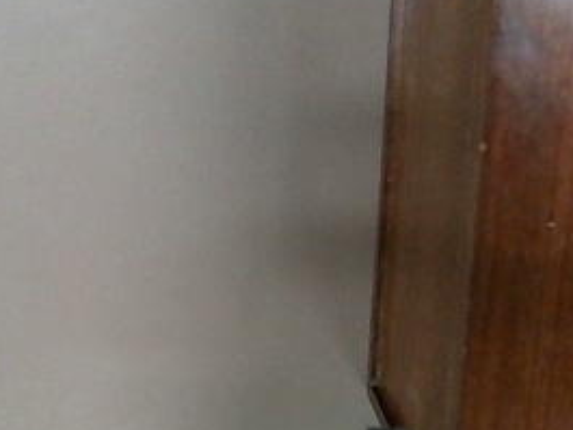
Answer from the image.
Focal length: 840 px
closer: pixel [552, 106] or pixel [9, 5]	pixel [552, 106]
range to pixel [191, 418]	67.3 cm
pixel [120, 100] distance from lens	60.4 cm
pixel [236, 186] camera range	62.9 cm
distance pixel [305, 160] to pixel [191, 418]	22.5 cm
